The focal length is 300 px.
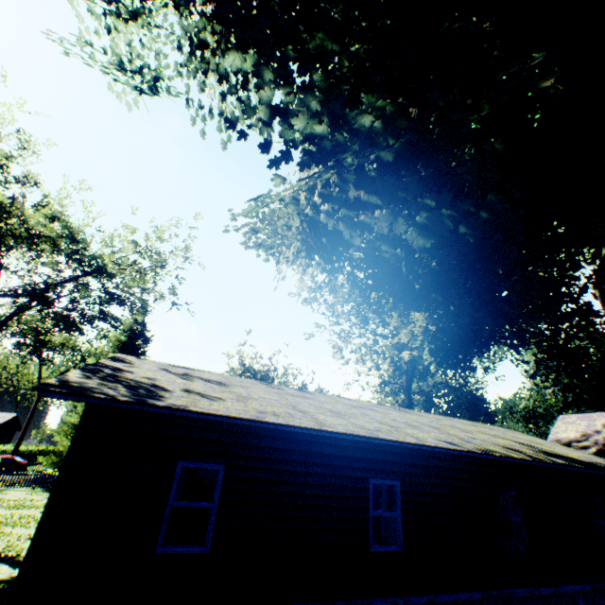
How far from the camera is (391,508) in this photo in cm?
1101

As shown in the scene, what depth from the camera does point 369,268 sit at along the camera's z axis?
1216 cm

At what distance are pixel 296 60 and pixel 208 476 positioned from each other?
673 inches

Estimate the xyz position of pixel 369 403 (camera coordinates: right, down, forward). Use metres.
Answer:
(3.22, 4.87, 14.62)

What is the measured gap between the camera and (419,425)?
10.9 meters

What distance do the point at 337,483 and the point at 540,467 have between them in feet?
28.4

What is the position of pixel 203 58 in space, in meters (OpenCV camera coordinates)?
(-2.38, -5.88, 7.28)

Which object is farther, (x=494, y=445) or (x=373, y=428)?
(x=494, y=445)

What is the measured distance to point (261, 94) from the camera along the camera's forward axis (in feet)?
13.5

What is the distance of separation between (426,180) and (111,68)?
10.1 metres

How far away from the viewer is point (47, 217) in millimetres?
18203

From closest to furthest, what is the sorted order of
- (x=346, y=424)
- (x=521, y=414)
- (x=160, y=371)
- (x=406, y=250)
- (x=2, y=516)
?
(x=346, y=424)
(x=406, y=250)
(x=160, y=371)
(x=2, y=516)
(x=521, y=414)

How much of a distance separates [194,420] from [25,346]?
144 ft

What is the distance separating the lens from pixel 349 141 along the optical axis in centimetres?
386

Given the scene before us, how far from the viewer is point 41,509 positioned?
1761 centimetres

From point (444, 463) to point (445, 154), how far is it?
29.1 feet

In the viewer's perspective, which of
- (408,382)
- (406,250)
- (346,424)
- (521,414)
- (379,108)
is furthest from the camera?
(521,414)

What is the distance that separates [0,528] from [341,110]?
20780 mm

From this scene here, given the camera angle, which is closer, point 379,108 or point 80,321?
point 379,108

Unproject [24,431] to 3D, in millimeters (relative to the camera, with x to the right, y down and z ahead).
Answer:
(-34943, 16196, 37969)

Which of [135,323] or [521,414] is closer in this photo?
[135,323]

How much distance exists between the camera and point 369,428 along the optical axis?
26.8ft

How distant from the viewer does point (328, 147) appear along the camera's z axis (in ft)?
16.9
